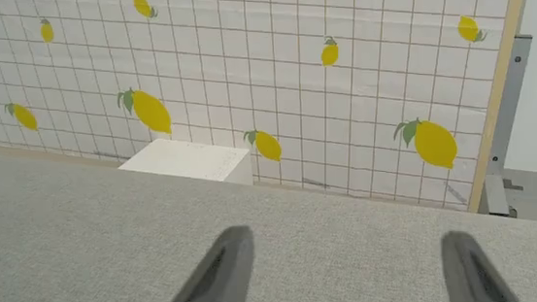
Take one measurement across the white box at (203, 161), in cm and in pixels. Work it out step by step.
Physical size ≈ 24.1 cm
Opposite edges: (136, 153), (250, 167)
Size in pixels = √((250 − 136)² + (167 − 153)²) = 115 px
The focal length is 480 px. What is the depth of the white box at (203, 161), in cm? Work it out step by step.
Distance = focal length × physical size / size in pixels = 480 × 24.1 / 115 = 100.6 cm
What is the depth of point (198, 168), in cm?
92.6
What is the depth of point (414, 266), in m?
0.344
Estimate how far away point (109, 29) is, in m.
0.927
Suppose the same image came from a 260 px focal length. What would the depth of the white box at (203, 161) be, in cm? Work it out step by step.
Distance = focal length × physical size / size in pixels = 260 × 24.1 / 115 = 54.5 cm
